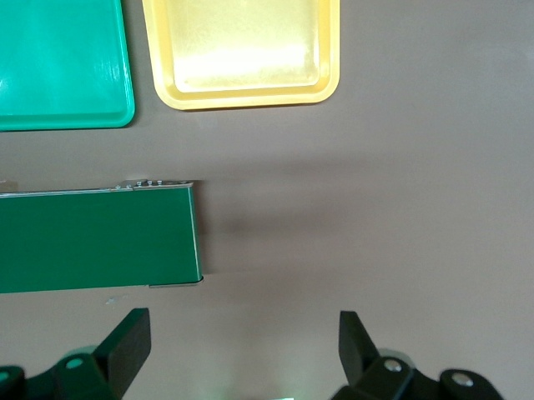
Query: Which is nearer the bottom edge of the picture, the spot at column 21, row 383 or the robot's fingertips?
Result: the spot at column 21, row 383
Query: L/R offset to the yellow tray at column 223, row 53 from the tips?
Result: 5.4 centimeters left
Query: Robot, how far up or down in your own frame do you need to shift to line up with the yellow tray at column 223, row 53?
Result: 24.0 centimeters up
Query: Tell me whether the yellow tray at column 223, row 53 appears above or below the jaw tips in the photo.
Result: above
